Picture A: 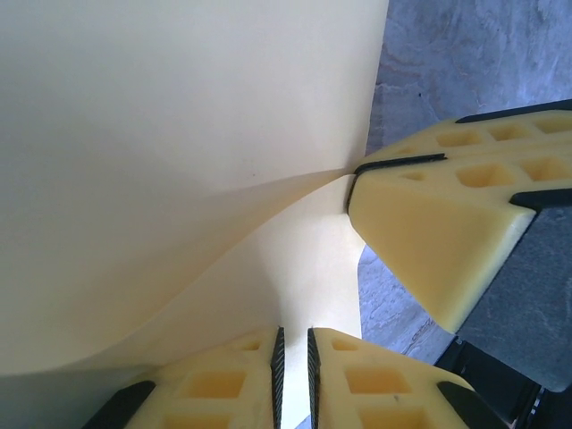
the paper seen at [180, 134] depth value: 5.5cm
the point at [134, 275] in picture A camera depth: 5.8cm
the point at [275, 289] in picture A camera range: 8.8cm
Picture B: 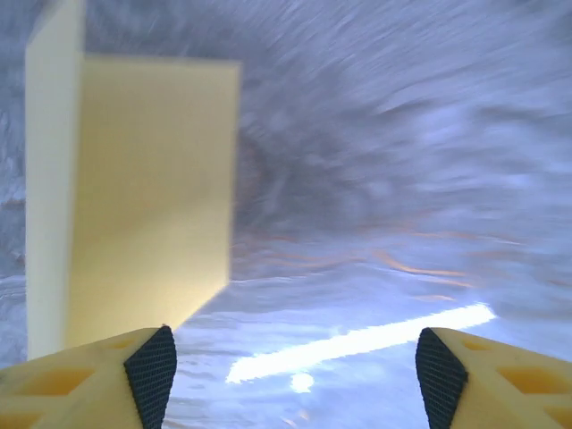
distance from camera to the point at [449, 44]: 14.3cm
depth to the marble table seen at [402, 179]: 15.1cm
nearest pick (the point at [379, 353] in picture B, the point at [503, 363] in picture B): The point at [503, 363] in picture B
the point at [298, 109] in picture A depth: 7.2cm
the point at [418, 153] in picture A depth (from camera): 8.9cm
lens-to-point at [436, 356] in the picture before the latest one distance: 30.7cm
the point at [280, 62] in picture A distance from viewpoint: 6.5cm
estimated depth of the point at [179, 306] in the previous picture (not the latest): 6.7cm
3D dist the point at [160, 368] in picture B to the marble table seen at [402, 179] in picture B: 11.7cm
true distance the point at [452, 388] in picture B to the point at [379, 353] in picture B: 9.2cm
